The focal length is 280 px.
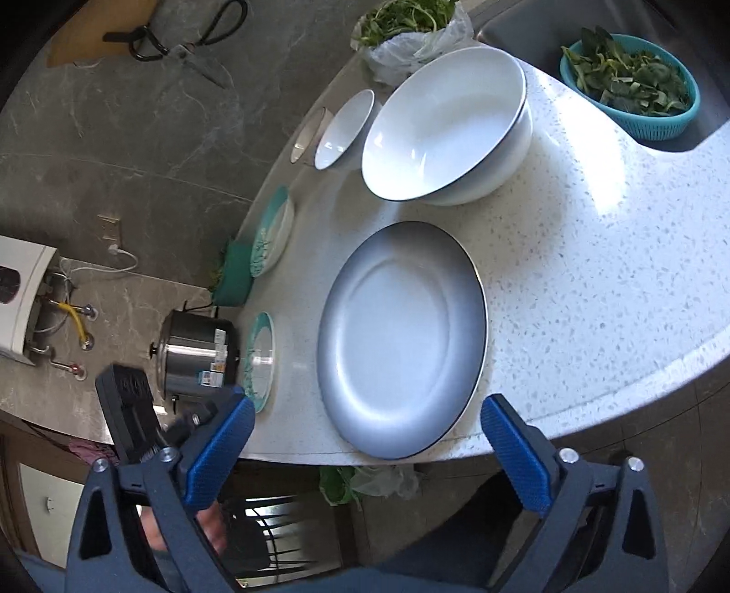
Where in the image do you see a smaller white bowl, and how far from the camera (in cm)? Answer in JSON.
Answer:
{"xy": [347, 130], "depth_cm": 29.8}

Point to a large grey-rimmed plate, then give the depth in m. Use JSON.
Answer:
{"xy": [402, 342], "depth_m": 0.206}

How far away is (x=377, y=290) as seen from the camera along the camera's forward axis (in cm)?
24.1

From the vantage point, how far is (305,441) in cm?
30.4

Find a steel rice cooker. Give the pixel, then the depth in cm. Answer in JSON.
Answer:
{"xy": [196, 356], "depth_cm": 54.6}

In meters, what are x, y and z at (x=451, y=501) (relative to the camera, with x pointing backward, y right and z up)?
(-0.928, 0.348, -0.759)

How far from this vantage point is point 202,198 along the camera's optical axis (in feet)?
1.772

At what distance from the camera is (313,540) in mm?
1364

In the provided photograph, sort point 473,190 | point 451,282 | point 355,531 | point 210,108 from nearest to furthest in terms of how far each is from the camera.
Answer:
point 473,190, point 451,282, point 210,108, point 355,531

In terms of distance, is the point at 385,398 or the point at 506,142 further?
the point at 385,398

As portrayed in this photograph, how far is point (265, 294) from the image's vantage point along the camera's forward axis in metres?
0.524

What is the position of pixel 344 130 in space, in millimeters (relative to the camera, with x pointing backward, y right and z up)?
(-298, -28, 233)

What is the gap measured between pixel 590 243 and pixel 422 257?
122 millimetres

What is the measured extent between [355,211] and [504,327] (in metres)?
0.216

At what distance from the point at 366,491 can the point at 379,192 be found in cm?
118.7

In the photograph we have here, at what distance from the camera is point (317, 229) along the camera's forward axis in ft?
1.232

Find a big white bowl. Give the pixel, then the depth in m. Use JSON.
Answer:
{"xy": [447, 128], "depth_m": 0.202}

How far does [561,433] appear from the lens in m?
0.111

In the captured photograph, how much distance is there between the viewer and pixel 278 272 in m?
0.478

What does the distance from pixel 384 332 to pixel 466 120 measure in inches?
7.69

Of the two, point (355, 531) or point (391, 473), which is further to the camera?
point (355, 531)
